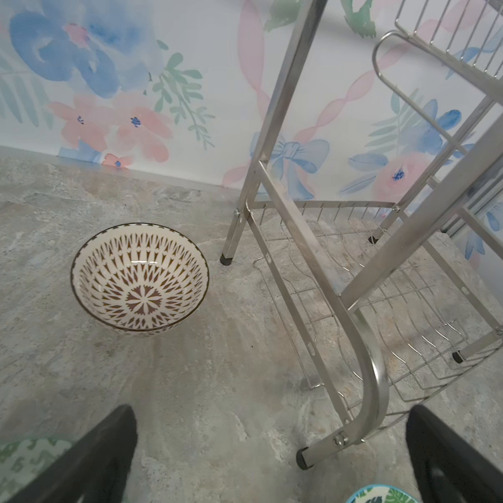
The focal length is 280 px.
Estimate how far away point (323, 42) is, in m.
0.384
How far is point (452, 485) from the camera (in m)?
0.074
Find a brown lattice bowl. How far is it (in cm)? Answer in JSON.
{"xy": [139, 269], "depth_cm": 30.1}
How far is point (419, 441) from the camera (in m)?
0.088
